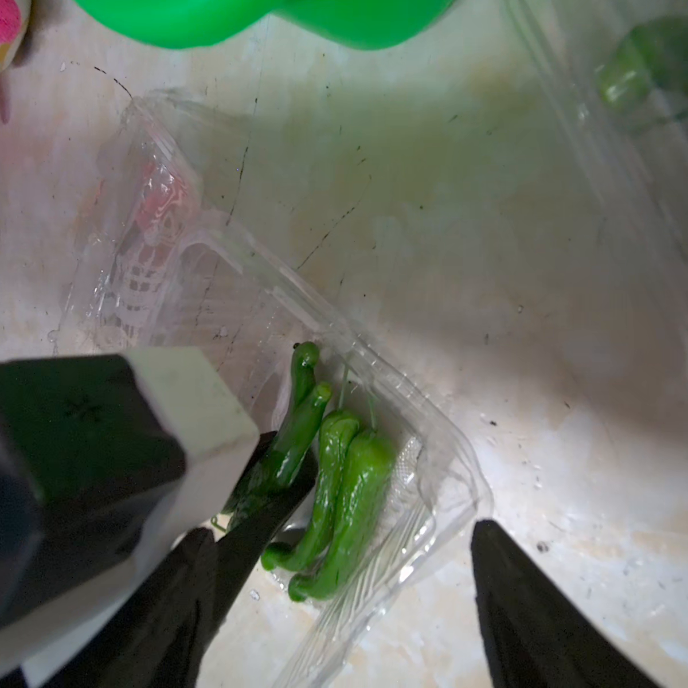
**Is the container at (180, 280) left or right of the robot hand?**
left

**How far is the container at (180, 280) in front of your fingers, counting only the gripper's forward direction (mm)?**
about 157 mm

